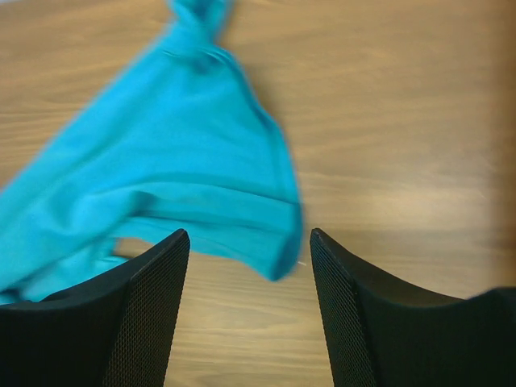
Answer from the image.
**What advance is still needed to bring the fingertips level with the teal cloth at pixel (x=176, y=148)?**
169 millimetres

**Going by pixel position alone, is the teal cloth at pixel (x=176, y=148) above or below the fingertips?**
Above

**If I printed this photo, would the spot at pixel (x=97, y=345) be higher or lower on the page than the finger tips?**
Lower

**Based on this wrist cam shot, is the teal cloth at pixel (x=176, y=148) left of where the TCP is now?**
Yes

